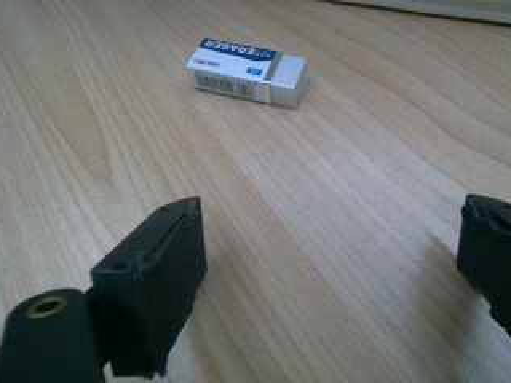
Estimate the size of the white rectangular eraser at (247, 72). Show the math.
True size: about 4.3 cm
Edge pixels: (189, 60), (303, 84)
Size in pixels = sqrt((303 - 189)^2 + (84 - 60)^2) = 116 px
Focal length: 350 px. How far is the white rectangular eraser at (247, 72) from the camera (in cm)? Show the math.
Distance from the camera = focal length * true size / size in pixels = 350 * 4.3 / 116 = 13.0 cm
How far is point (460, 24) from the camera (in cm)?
15.8
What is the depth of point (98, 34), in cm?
15.5
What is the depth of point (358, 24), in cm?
15.8
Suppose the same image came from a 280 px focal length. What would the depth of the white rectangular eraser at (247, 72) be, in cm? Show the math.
Distance from the camera = focal length * true size / size in pixels = 280 * 4.3 / 116 = 10.4 cm
